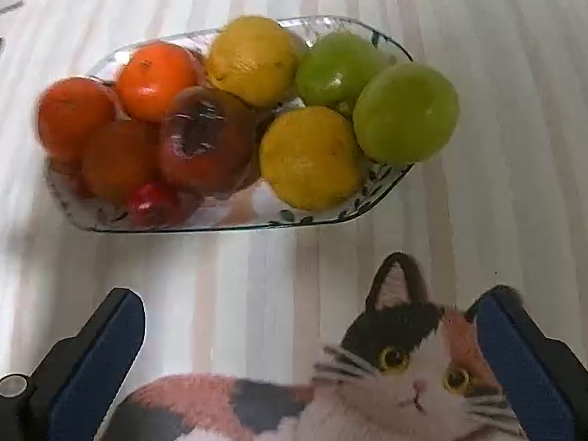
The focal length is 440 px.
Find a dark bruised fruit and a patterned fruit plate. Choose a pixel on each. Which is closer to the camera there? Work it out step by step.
Dark bruised fruit: at (206, 129), depth ≈ 23.4 cm
Patterned fruit plate: at (254, 206), depth ≈ 27.3 cm
Depths: 23.4 < 27.3
Answer: dark bruised fruit
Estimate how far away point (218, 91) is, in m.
0.254
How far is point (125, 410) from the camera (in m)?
0.238
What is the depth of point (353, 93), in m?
0.253
